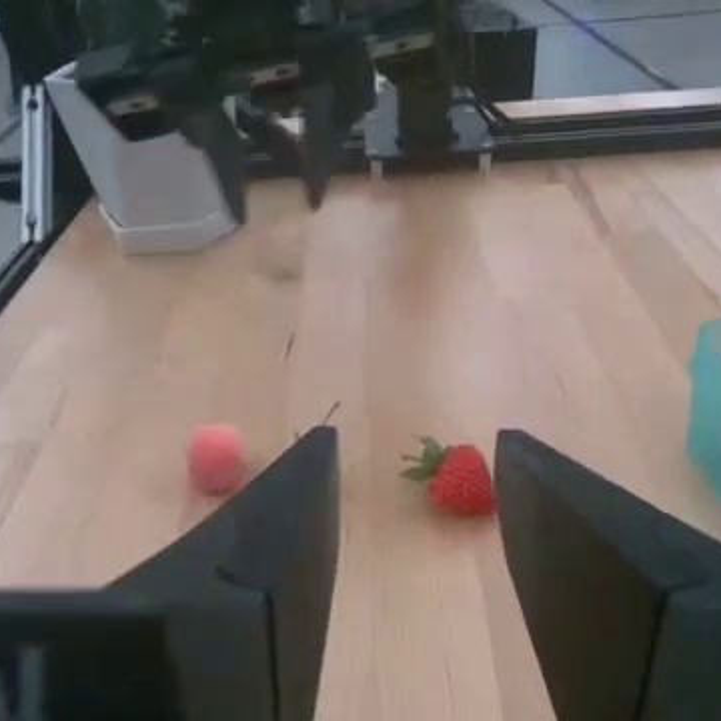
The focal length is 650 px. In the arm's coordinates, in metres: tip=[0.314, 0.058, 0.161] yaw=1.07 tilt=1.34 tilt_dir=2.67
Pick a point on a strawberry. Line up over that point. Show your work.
Strawberry: at (461, 477)
Spot straight below the gripper: below the picture
Error right in the picture ≈ 0.022 m
Error up in the picture ≈ 0.140 m
Picture right, in the arm's axes = (cos(yaw), sin(yaw)) = (cos(1.07), sin(1.07)) = (0.480, 0.877)
Picture up, in the arm's axes = (-sin(yaw), cos(yaw)) = (-0.877, 0.480)
Move = error right × picture right + error up × picture up = 0.022 × (0.480, 0.877) + 0.140 × (-0.877, 0.480) = (-0.112, 0.086) m
Goal = tip + move = (0.314, 0.058) + (-0.112, 0.086) = (0.202, 0.144) m
Distance to move = √((-0.112)² + 0.086²) = 0.141 m
Already lined up (within 0.02 m)? 0.141 ≥ 0.02, so no
